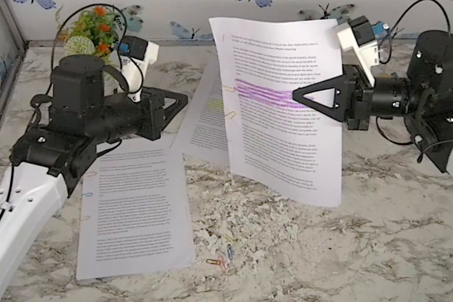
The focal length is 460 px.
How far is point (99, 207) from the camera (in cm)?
93.8
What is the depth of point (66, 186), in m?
0.54
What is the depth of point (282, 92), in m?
0.69
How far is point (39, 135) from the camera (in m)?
0.56
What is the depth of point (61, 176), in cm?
52.6
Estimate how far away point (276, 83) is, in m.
0.68
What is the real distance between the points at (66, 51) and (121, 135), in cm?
42.3
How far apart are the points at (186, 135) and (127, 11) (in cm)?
37.6
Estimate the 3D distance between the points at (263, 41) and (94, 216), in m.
0.52
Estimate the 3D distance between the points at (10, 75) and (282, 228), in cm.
81.0
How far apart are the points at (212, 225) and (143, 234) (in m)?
0.14
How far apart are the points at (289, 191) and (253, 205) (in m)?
0.21
